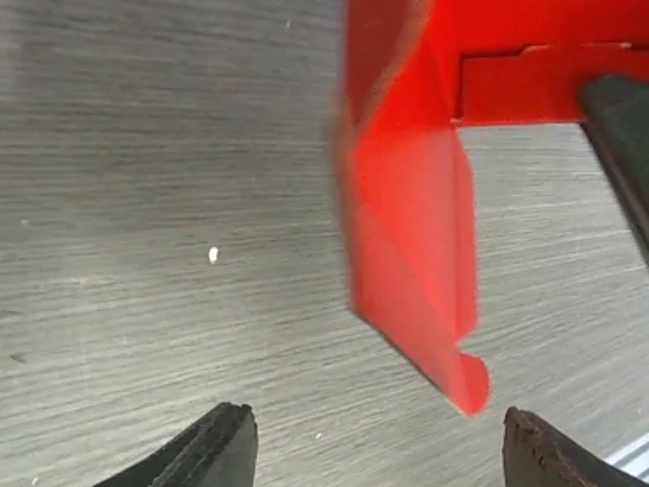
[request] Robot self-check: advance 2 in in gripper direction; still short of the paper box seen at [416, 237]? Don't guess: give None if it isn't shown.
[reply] no
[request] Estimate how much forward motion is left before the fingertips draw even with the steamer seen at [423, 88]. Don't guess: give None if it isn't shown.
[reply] None
